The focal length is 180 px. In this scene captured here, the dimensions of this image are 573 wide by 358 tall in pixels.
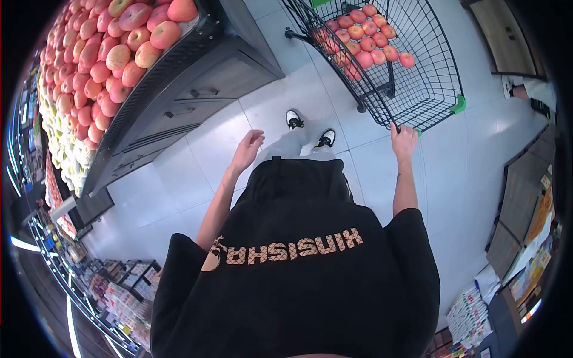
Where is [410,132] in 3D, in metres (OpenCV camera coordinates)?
(0.379, -0.144, 0.461)

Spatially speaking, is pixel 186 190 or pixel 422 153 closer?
pixel 422 153

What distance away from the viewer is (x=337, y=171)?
49.4cm

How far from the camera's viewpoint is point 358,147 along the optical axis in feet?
4.070

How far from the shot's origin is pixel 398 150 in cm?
48.3

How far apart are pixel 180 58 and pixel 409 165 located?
2.384 feet

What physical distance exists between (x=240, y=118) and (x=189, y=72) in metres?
0.858

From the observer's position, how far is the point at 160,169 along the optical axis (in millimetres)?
1575

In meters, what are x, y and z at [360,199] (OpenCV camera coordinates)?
(0.571, 0.164, 1.355)

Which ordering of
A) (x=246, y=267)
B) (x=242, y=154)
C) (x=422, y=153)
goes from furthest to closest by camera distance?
(x=422, y=153), (x=242, y=154), (x=246, y=267)

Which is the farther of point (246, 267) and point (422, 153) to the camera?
point (422, 153)

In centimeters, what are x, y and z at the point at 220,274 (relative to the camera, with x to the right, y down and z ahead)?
(-9.1, 13.0, 21.4)

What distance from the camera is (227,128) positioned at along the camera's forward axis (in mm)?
1297

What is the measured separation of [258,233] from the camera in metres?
0.289

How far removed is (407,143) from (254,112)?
1.035m

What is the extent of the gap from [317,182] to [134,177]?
92.68 inches

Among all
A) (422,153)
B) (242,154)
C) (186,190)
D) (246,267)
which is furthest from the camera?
(186,190)

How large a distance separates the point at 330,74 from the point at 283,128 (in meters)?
0.499

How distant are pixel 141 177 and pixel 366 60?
2398 millimetres

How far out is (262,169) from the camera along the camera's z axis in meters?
0.496

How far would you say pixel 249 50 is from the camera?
50.7 centimetres

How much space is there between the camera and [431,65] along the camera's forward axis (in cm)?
47.1
